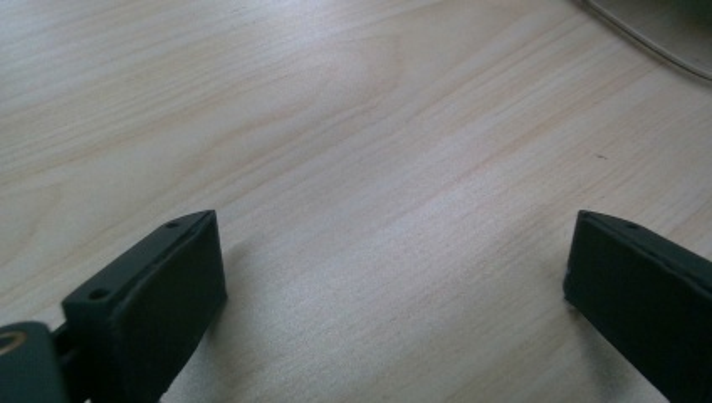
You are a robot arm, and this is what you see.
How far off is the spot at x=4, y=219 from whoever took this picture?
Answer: Approx. 109 mm.
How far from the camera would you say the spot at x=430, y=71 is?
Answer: Approx. 133 mm.
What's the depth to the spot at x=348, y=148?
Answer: Approx. 119 mm.
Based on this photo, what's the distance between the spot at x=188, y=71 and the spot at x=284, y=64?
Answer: Approx. 35 mm.
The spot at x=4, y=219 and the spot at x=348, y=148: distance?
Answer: Approx. 106 mm.
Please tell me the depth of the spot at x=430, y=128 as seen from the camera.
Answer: Approx. 122 mm.
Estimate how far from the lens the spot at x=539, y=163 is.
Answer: Approx. 116 mm.
